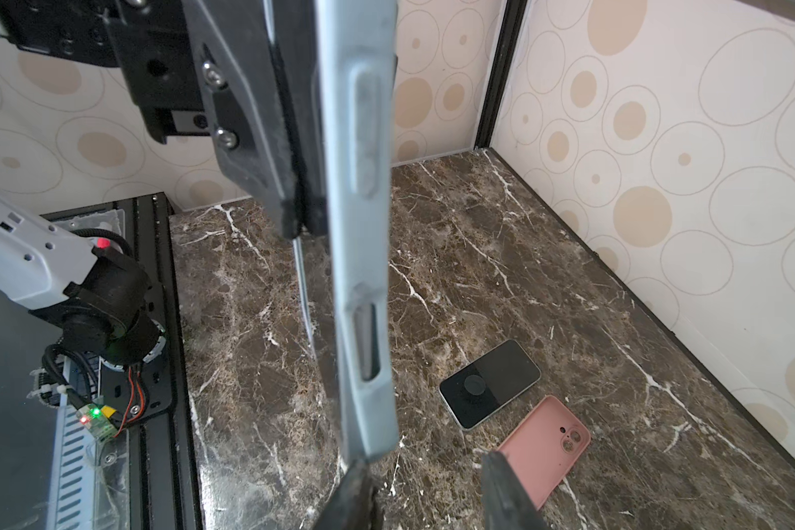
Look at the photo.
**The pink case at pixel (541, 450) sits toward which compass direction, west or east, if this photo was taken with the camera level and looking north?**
east

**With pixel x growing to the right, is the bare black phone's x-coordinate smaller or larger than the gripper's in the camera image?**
larger

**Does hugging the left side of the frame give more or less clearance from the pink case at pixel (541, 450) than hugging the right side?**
more

